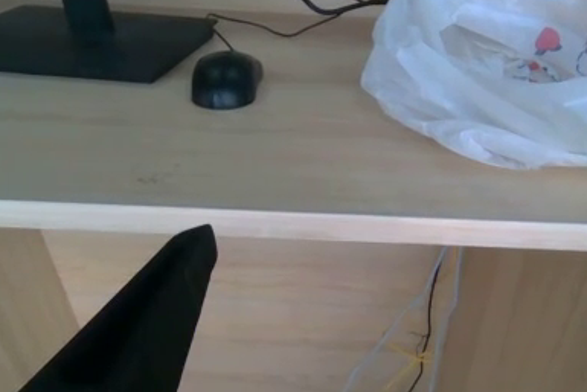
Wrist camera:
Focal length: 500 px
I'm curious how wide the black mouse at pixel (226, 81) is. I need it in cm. 5.4 cm
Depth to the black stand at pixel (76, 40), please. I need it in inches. 19.3 in
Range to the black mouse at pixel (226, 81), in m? 0.392 m
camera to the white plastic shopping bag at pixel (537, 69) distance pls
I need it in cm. 49.9 cm
